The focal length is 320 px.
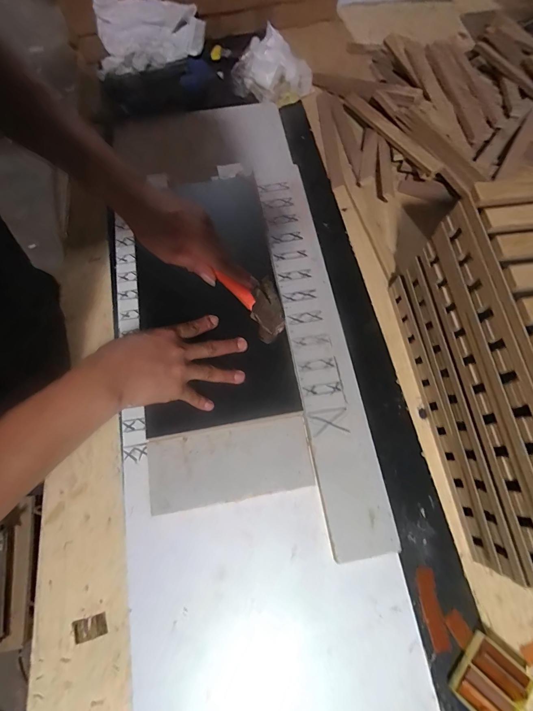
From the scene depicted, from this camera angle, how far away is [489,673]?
0.330 metres

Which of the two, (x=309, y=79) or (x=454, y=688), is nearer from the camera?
(x=454, y=688)

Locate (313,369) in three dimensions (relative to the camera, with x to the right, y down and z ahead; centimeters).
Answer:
(5.8, 1.8, 39.0)

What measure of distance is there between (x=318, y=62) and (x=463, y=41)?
0.992ft

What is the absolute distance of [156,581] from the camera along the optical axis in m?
0.349

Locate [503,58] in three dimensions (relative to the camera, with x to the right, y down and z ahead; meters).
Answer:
(0.450, -0.565, 0.609)

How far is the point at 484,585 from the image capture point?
0.366 metres

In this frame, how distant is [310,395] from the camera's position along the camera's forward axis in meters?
0.380

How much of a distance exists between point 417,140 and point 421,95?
85 millimetres

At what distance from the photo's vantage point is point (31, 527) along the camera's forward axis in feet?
3.354

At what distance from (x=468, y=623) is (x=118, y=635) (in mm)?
383

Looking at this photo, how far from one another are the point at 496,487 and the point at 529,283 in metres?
0.200

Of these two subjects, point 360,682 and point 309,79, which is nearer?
point 360,682

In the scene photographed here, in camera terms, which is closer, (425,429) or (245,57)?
(425,429)

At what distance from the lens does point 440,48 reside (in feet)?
1.834

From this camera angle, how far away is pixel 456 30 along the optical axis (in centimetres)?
68.7

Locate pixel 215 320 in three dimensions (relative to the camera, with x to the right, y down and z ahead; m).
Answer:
(-0.064, -0.044, 0.402)

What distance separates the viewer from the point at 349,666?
1.062 ft

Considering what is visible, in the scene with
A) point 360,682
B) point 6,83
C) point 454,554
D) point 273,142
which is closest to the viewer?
point 6,83

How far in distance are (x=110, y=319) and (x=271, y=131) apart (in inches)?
16.71

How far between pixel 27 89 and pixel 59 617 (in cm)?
53.4

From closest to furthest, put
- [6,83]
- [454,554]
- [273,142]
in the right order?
[6,83], [454,554], [273,142]

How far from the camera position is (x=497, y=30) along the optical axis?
2.028 ft
